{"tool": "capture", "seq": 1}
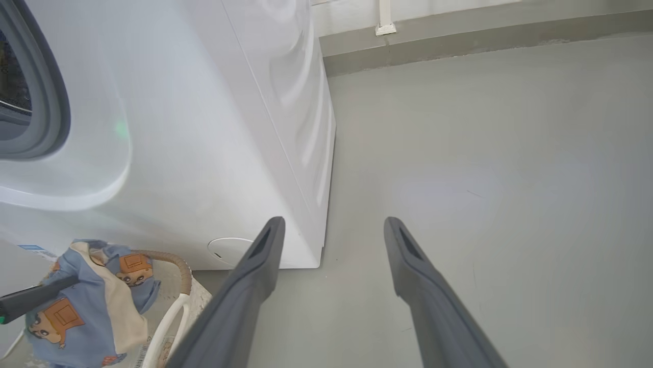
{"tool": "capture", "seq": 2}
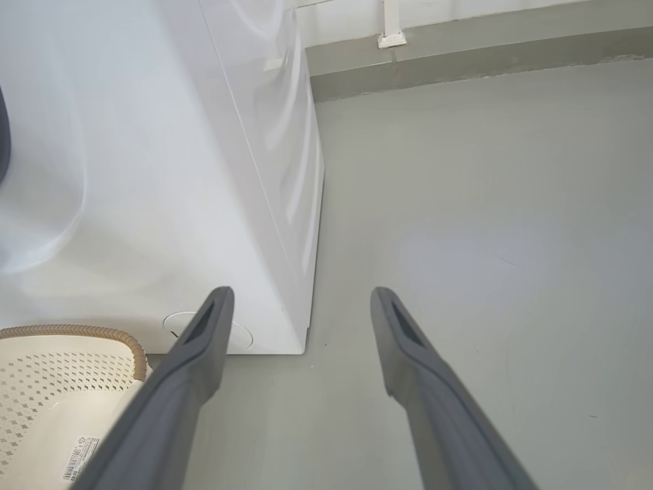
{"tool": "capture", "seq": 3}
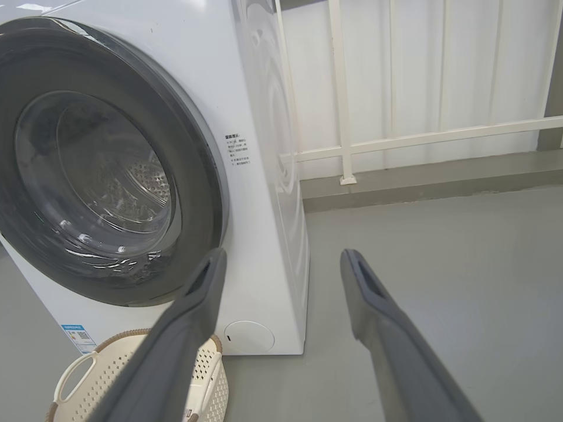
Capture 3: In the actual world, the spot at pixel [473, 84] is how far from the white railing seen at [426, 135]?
~24.2 cm
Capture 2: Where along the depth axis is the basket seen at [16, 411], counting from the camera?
~40.5 cm
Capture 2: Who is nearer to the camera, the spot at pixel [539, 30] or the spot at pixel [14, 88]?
the spot at pixel [14, 88]
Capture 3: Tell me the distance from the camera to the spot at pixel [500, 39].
~101.6 cm
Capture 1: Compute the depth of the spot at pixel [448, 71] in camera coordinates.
~77.9 cm
